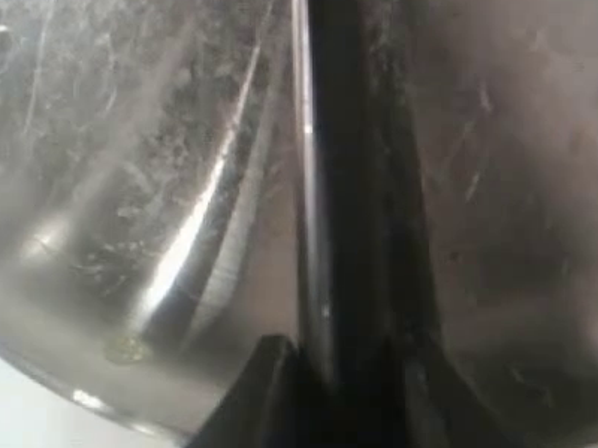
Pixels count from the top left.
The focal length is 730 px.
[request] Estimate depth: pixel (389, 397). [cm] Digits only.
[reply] 11.2
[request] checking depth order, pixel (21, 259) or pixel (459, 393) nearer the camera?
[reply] pixel (459, 393)
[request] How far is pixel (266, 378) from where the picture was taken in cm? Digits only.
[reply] 10.4
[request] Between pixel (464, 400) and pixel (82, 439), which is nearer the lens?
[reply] pixel (464, 400)
